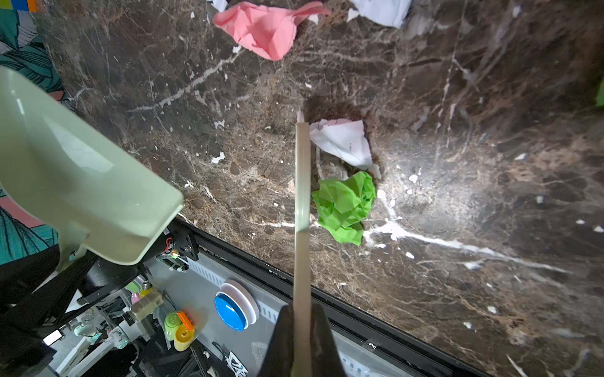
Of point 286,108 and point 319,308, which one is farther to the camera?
point 286,108

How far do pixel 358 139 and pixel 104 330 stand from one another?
1.468m

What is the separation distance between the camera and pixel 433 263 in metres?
0.174

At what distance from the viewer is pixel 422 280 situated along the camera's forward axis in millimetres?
186

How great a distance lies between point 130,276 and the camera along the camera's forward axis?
14.36 inches

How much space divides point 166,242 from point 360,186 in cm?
42.4

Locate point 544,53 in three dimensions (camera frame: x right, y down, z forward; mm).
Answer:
(119, -65, 103)

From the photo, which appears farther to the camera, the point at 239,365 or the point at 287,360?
the point at 239,365

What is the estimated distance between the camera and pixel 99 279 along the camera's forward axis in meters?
0.338

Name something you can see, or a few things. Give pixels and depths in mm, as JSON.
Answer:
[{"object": "pink scrap", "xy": [261, 29], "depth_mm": 159}, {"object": "white scrap", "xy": [343, 144], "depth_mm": 167}]

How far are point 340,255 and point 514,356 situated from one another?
0.502 feet

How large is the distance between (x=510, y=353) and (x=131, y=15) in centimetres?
49.4

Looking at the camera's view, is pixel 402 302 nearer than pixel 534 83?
No

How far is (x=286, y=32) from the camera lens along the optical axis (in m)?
0.149

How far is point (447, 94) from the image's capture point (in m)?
0.128

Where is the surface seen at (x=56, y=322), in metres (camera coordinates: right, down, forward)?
(-0.238, 0.116, 0.207)

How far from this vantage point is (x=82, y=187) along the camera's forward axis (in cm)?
19.4

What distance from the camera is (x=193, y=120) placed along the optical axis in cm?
26.7
